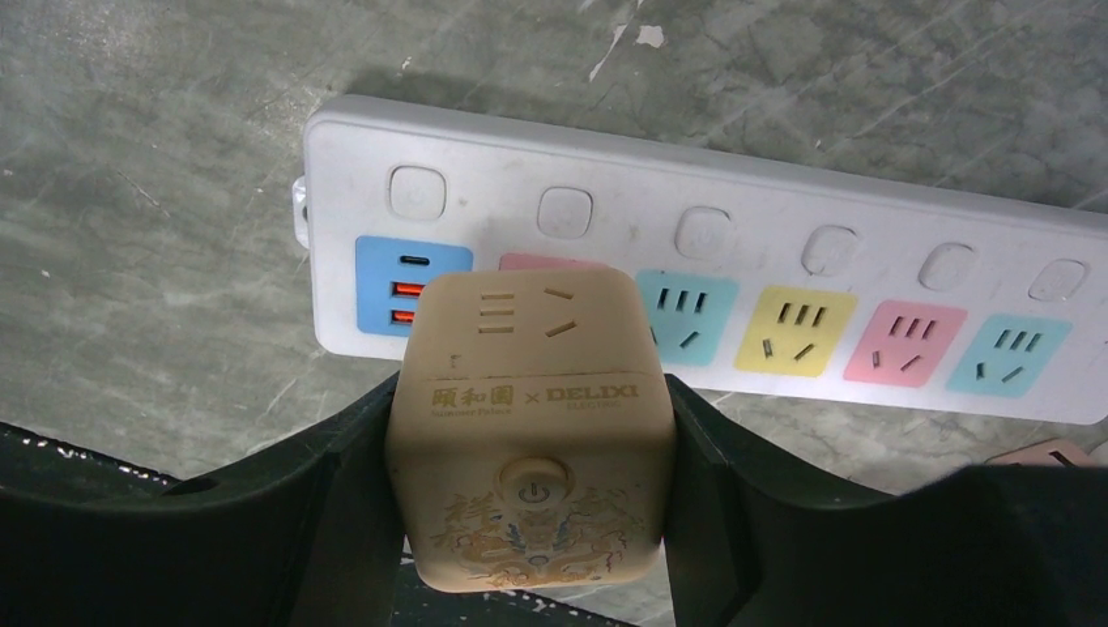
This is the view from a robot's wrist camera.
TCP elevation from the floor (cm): 6.7
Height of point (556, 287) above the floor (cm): 6.4
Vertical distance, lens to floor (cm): 18.4
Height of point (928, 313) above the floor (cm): 3.0
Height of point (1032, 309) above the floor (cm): 3.0
